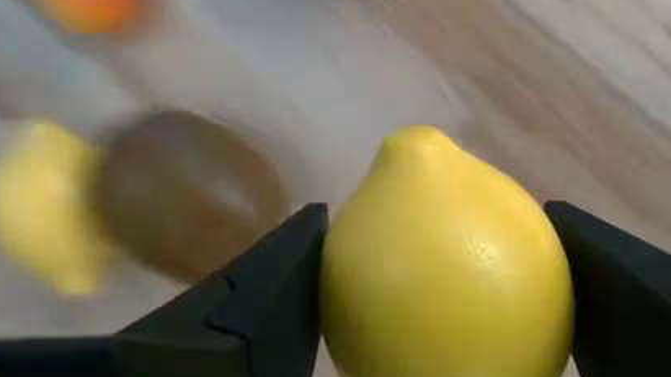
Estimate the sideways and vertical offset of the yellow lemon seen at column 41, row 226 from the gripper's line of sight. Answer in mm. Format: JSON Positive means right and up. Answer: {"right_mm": -127, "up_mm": -34}
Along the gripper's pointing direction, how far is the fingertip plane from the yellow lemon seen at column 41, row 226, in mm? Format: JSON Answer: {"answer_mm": 55}
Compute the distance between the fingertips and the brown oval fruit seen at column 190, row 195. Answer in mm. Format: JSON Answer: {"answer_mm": 87}
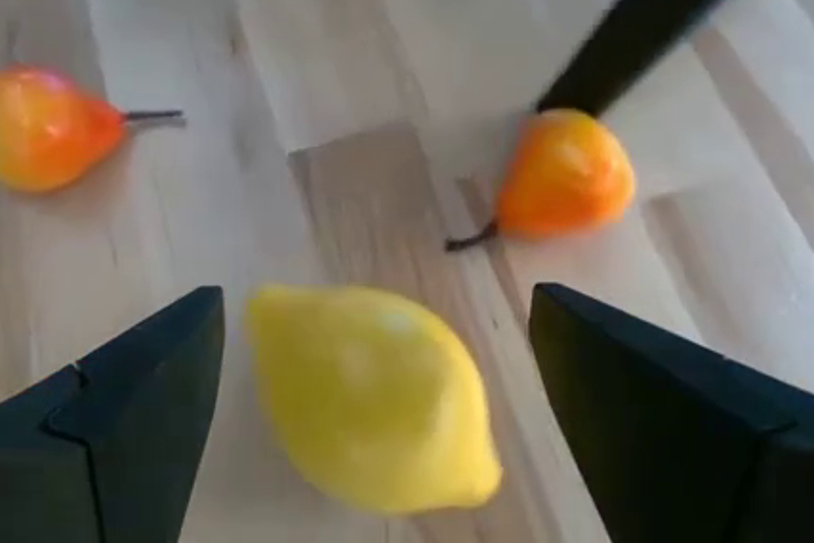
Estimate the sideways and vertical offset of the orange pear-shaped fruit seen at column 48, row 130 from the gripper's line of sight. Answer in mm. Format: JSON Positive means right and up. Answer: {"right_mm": -80, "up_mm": 19}
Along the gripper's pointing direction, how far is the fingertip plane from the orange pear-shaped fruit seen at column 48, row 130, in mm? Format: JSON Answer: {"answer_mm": 52}
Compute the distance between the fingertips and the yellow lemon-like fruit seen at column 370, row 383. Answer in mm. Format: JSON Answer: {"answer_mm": 18}
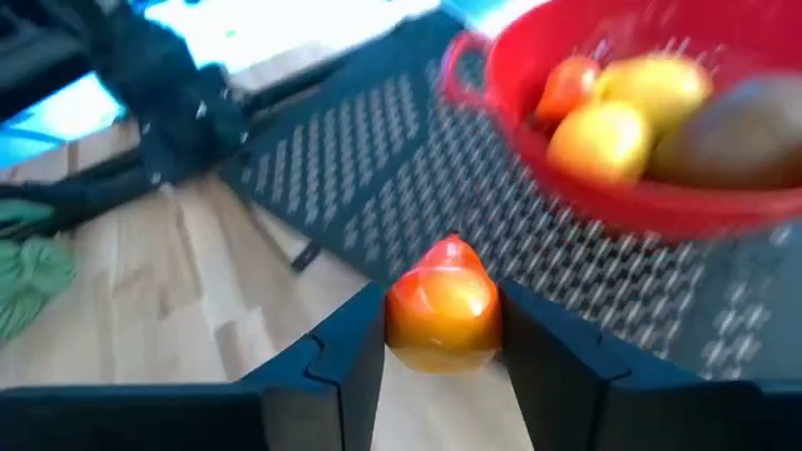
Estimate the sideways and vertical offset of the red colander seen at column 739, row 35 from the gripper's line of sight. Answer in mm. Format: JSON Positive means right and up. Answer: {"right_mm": 148, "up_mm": 73}
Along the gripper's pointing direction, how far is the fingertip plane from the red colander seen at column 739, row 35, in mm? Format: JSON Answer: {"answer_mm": 118}
